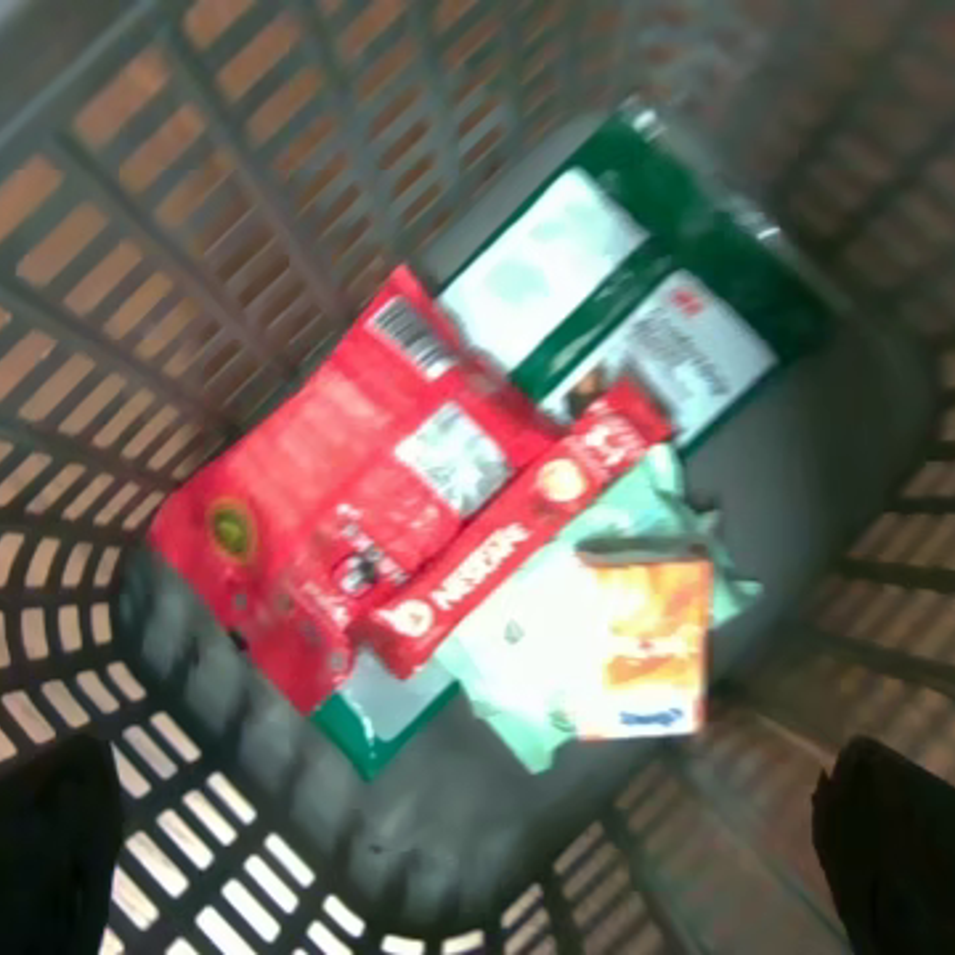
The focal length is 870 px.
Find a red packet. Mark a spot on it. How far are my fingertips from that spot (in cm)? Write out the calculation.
Where the fingertips would meet: pixel (456, 783), depth ≈ 9.5 cm
Red packet: pixel (622, 425), depth ≈ 36.9 cm
Ahead = object depth - fingertip depth = 36.9 - 9.5 = 27.4 cm
Right of the fingertips ≈ 6.8 cm
Down from the fingertips ≈ -5.6 cm
Straight-line distance = sqrt(ahead^2 + right^2 + down^2) = sqrt(27.4^2 + 6.8^2 + (-5.6)^2) = 28.8 cm
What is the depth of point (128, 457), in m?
0.338
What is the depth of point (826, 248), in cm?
39.2
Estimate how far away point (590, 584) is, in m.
0.340
